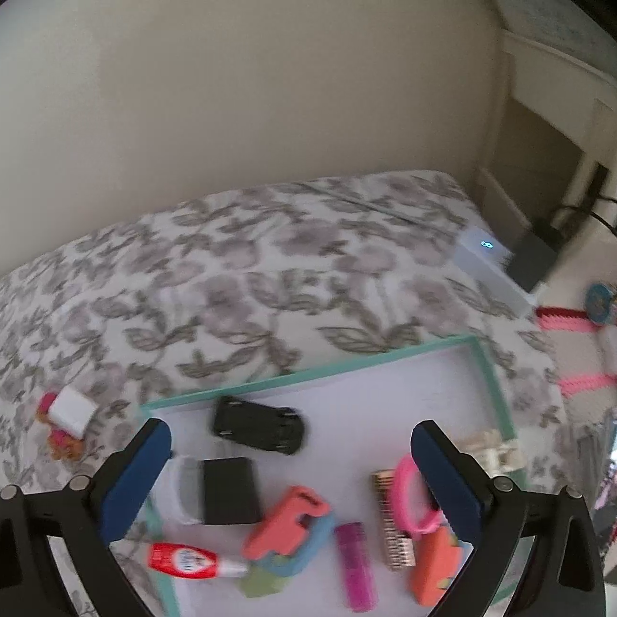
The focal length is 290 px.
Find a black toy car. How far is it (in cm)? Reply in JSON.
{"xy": [257, 424], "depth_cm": 20.7}
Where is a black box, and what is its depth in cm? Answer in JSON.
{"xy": [231, 491], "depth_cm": 18.3}
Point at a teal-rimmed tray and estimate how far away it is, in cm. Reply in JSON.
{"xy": [491, 376], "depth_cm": 19.7}
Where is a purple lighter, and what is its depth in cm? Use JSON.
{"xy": [357, 564], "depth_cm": 16.0}
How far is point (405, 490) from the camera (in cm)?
16.1
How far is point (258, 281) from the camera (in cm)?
28.9
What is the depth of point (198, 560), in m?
0.156
